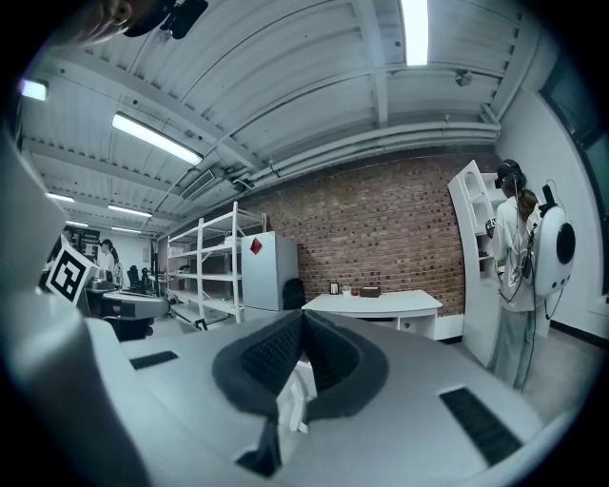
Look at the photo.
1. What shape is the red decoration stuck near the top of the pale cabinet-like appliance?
It is a diamond shape.
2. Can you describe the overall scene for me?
This is a fisheye view of an indoor workspace with a brick wall, white shelving and a white desk. A person wearing a headset and a white backpack-like device stands on the right by a tall shelf unit. Long lights hang from the metal ceiling, and dark gripper fingers are in the foreground.
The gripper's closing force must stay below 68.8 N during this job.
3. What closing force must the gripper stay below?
It must stay below 68.8 N.
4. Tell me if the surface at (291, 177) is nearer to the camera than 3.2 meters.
yes
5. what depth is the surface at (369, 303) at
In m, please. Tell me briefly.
1.17 meters or so.
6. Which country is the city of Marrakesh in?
Morocco
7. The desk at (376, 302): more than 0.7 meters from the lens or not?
yes
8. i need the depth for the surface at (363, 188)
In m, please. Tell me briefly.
1.69 meters from the camera.
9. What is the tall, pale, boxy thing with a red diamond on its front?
It looks like a refrigerator.
